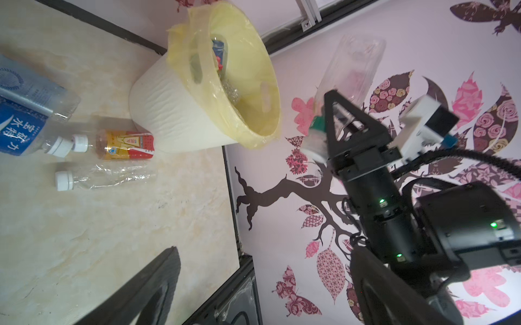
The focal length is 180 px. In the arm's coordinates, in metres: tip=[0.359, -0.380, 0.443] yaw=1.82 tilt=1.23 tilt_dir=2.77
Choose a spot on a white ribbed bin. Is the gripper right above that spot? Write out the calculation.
White ribbed bin: pixel (165, 111)
Spot straight below the gripper: (33, 248)
Offset right in the picture ~ 0.074 m
Offset up in the picture ~ 0.237 m
Picture right, in the arm's axes = (cos(yaw), sin(yaw)) = (cos(1.82), sin(1.82)) = (-0.247, 0.969)
Picture up, in the arm's axes = (-sin(yaw), cos(yaw)) = (-0.969, -0.247)
Move = offset right * picture right + offset up * picture up = 0.074 * (-0.247, 0.969) + 0.237 * (-0.969, -0.247) = (-0.248, 0.013) m
New position = tip + move = (0.359, -0.380) + (-0.248, 0.013) = (0.111, -0.367) m
Distance to move = sqrt((-0.248)**2 + 0.013**2) = 0.248 m
Lined up (within 0.02 m)? 0.248 >= 0.02, so no
